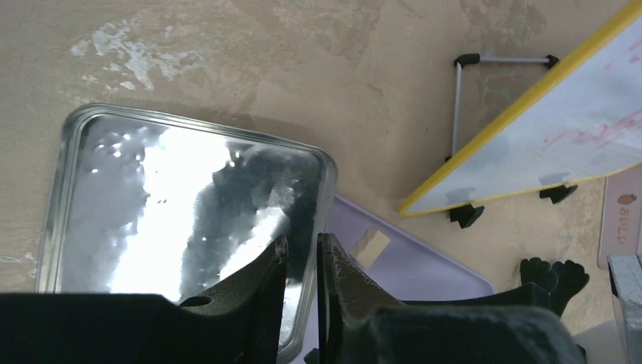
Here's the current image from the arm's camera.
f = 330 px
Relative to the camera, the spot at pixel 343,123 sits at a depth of 28cm.
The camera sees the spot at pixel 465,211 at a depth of 33cm.
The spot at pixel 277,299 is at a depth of 10cm.
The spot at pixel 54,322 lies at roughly 3cm from the camera.
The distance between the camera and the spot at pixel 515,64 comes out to 35cm.
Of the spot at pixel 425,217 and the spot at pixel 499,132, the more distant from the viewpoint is the spot at pixel 425,217.
